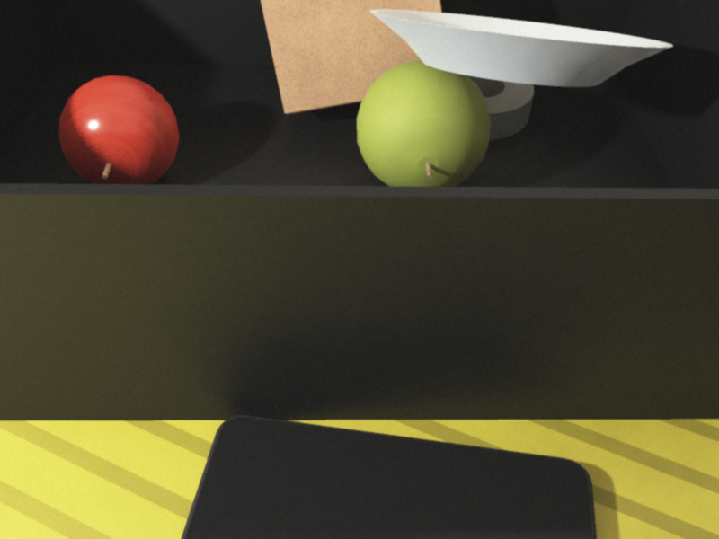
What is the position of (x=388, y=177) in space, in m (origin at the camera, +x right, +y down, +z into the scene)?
(0.015, -0.049, 0.411)

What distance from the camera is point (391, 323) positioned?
0.946ft

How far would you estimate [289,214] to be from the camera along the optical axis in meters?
0.251

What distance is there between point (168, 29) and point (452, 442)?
34.7 cm

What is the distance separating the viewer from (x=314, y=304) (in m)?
0.280

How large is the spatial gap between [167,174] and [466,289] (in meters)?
0.233

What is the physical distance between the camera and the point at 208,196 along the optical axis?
245mm

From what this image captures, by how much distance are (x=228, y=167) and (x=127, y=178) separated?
6.5 centimetres

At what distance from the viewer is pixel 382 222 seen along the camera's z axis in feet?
0.835

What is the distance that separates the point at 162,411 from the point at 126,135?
5.89 inches

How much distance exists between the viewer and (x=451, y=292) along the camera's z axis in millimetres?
278

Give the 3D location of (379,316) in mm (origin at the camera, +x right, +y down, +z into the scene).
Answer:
(7, 17, 285)

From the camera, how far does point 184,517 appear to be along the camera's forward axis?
29.5 cm

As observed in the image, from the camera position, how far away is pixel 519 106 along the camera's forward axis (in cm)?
47.3

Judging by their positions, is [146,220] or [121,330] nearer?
[146,220]

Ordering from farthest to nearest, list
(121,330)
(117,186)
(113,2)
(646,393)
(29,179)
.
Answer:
1. (113,2)
2. (29,179)
3. (646,393)
4. (121,330)
5. (117,186)

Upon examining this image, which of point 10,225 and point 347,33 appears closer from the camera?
point 10,225
